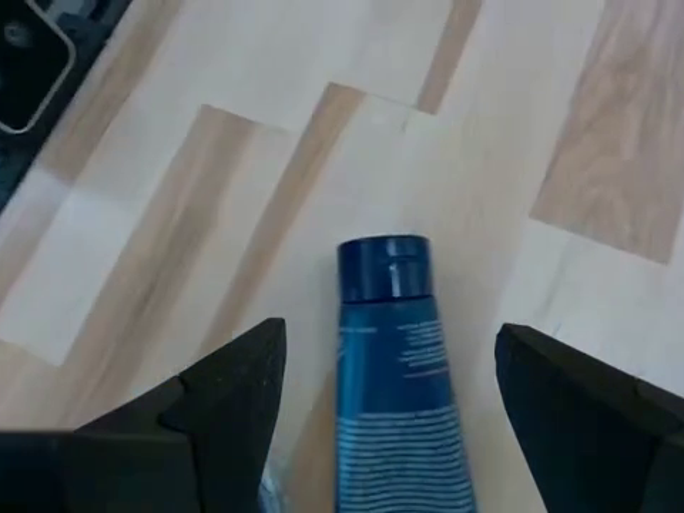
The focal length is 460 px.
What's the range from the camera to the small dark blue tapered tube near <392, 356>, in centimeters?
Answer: 12.6 cm
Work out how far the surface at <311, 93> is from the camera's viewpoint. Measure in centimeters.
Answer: 17.9 cm
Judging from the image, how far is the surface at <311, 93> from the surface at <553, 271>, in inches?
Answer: 4.3 in
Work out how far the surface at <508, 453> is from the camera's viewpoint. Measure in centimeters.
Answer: 13.9 cm
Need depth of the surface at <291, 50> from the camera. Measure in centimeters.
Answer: 18.5 cm
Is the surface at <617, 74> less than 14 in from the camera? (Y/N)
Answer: Y
